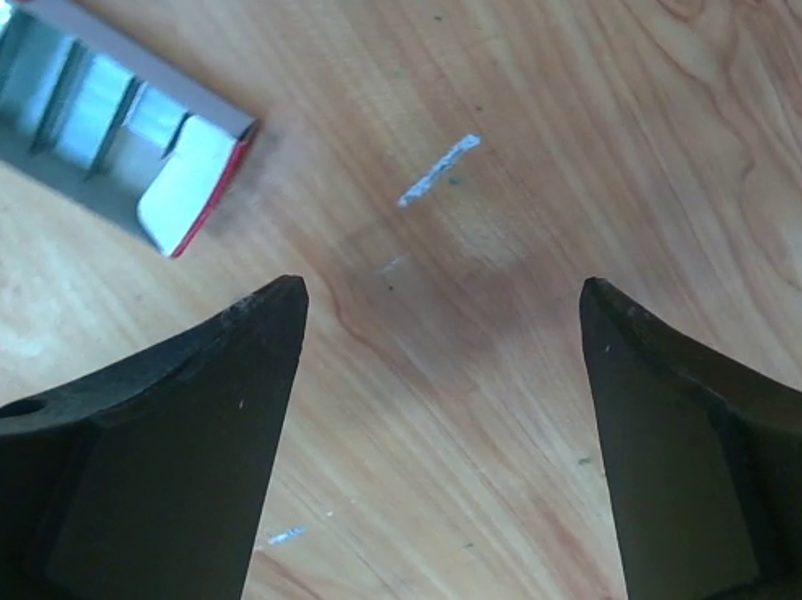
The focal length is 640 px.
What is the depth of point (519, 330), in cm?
17.6
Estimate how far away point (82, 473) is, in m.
0.063
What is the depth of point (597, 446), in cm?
19.5
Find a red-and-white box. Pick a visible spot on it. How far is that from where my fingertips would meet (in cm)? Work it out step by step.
Where the fingertips would meet: pixel (441, 292), depth ≈ 14.9 cm
Red-and-white box: pixel (59, 95), depth ≈ 14.1 cm
Forward = object depth − fingertip depth = 14.1 − 14.9 = -0.8 cm
Right of the fingertips ≈ -8.6 cm
Down from the fingertips ≈ -4.5 cm
Straight-line distance = √(forward² + right² + down²) = √((-0.8)² + (-8.6)² + (-4.5)²) = 9.7 cm
